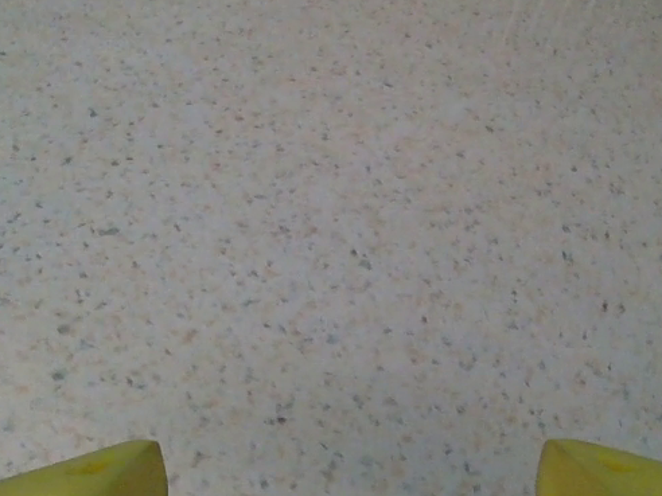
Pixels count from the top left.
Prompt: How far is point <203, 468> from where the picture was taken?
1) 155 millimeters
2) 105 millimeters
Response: 1

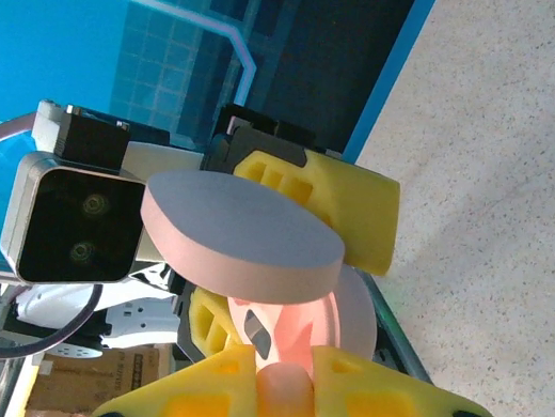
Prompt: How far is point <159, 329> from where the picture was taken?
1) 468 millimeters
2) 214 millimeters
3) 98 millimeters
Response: 1

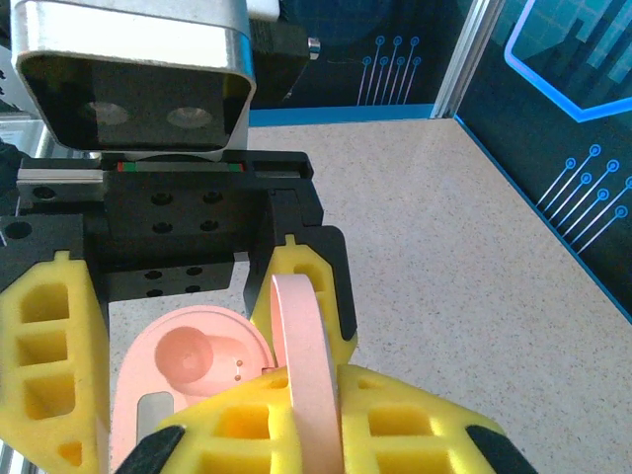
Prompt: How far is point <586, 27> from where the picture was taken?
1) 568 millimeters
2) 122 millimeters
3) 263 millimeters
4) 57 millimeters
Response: 1

